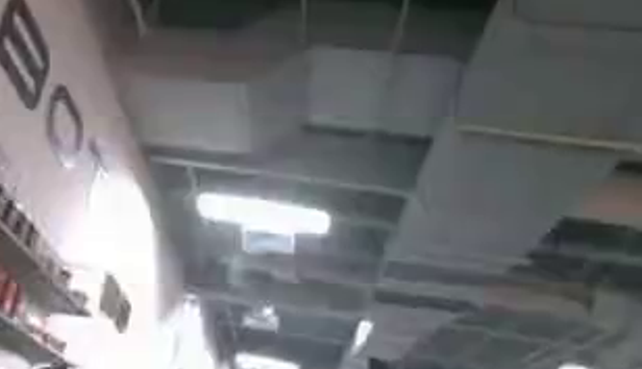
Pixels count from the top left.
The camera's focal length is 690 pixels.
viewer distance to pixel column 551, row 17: 12 feet
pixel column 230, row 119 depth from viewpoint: 18 feet
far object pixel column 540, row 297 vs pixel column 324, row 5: pixel column 540, row 297
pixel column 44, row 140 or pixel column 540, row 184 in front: pixel column 44, row 140
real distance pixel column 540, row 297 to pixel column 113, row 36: 18 feet
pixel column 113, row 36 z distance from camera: 16 feet
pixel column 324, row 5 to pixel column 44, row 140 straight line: 8 feet
